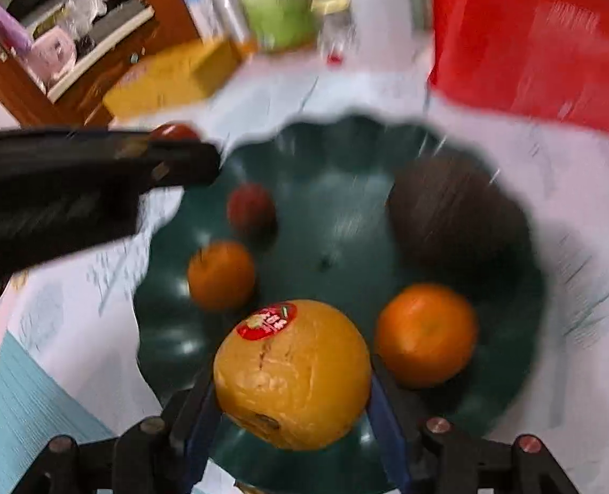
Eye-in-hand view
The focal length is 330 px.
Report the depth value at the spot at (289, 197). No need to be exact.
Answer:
~226 mm
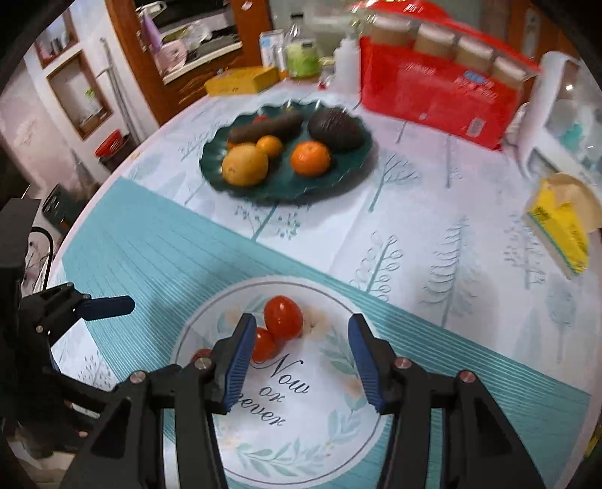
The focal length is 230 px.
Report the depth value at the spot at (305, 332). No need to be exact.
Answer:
~191 mm
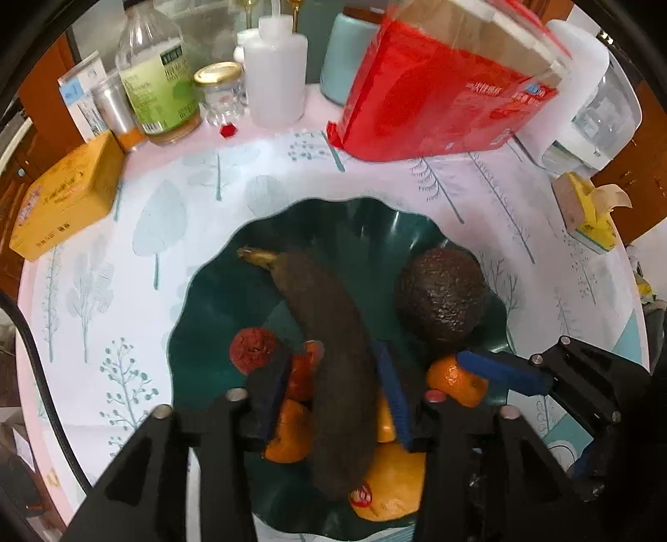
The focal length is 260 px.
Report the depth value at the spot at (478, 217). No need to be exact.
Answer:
~231 mm
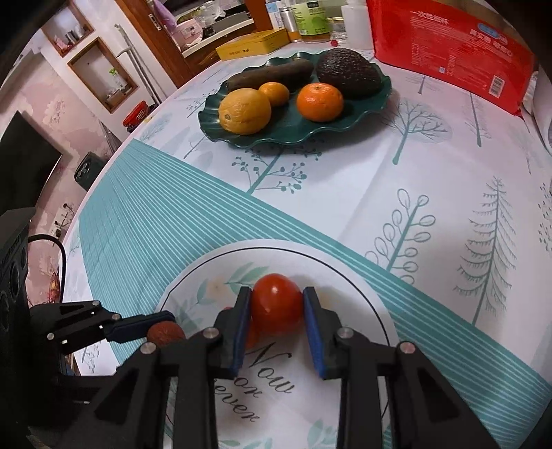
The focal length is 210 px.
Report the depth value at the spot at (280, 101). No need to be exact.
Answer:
~201 mm
